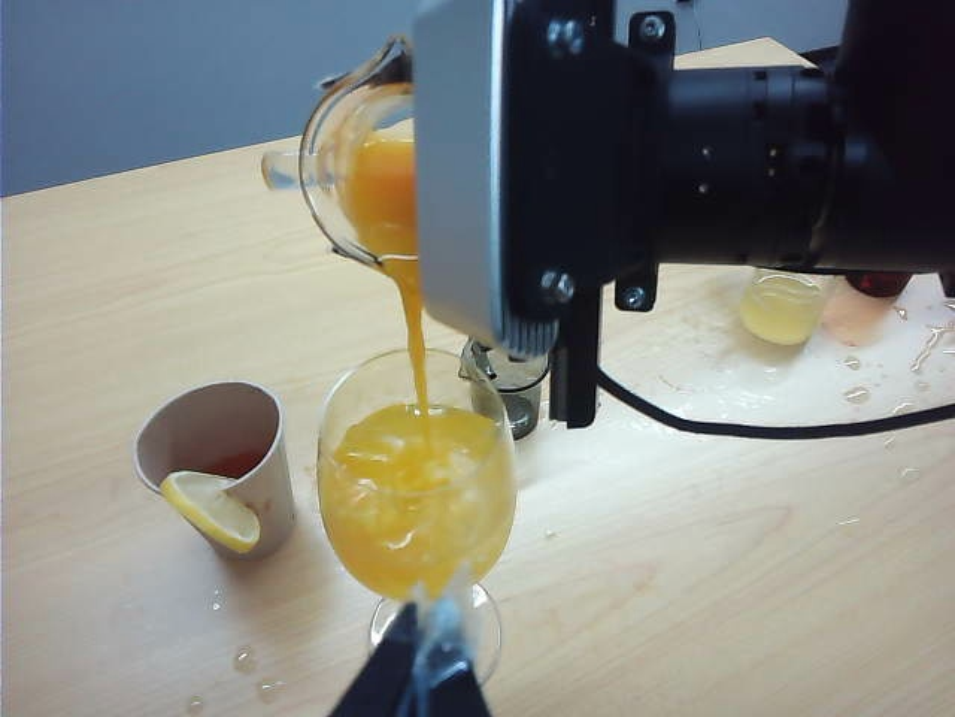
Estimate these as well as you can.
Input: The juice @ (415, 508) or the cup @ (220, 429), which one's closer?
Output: the juice
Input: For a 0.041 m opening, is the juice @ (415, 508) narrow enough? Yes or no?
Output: no
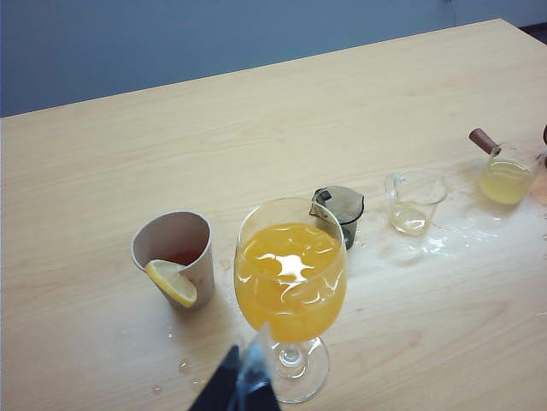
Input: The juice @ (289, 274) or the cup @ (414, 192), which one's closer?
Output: the juice
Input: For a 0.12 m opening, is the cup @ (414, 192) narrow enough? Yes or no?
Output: yes
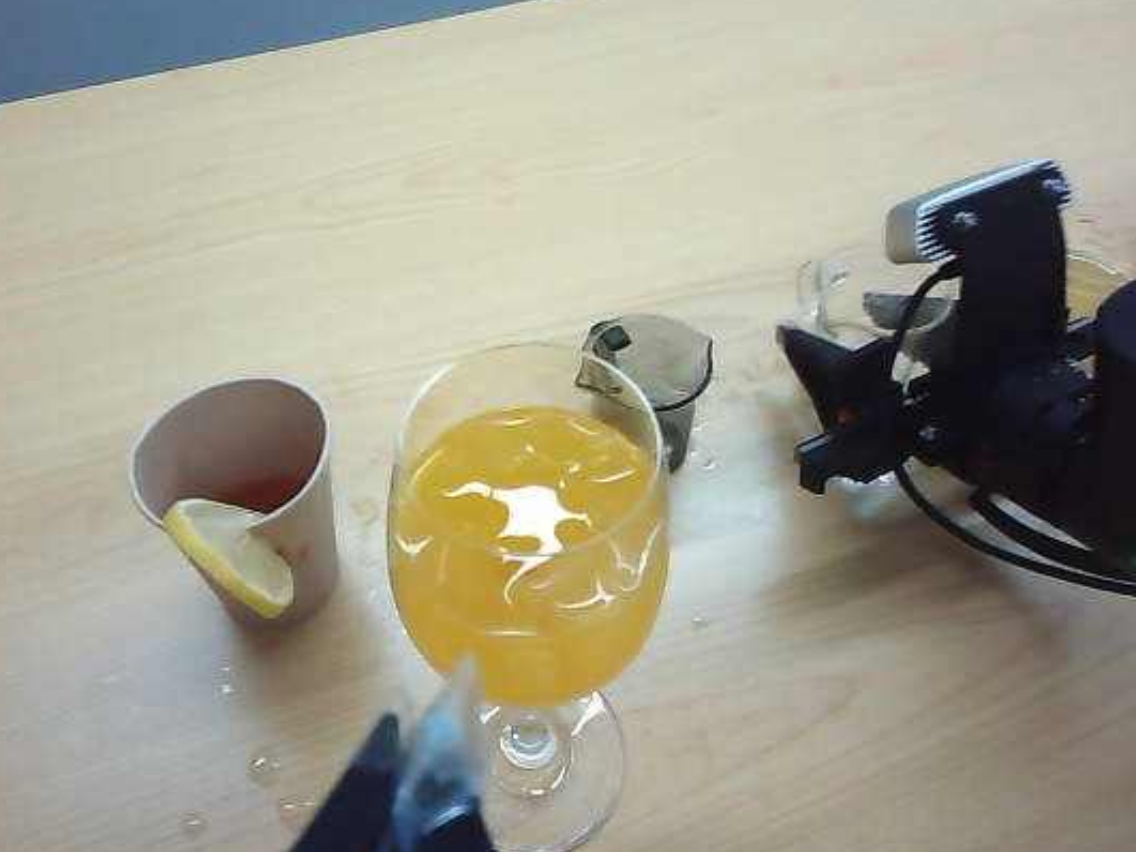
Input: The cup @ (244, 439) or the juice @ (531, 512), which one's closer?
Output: the juice
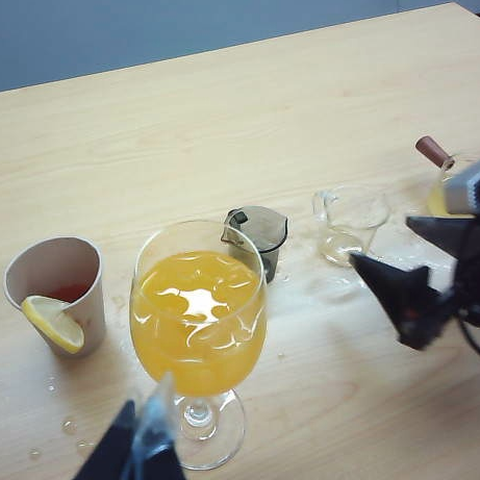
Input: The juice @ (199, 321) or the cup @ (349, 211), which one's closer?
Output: the juice
